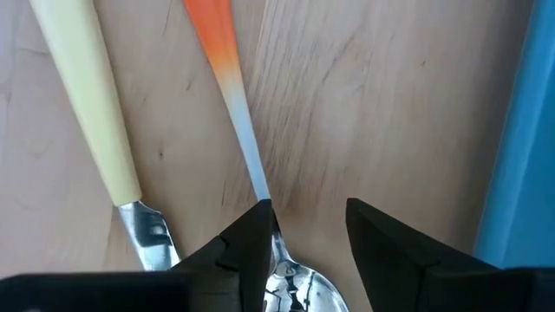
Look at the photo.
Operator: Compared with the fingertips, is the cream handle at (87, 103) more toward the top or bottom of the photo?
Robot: top
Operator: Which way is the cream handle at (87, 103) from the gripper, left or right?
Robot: left
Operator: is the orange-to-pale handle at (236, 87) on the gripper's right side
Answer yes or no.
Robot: no
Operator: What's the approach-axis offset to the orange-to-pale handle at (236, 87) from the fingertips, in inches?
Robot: 0.4
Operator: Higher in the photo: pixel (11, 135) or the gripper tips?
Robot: pixel (11, 135)
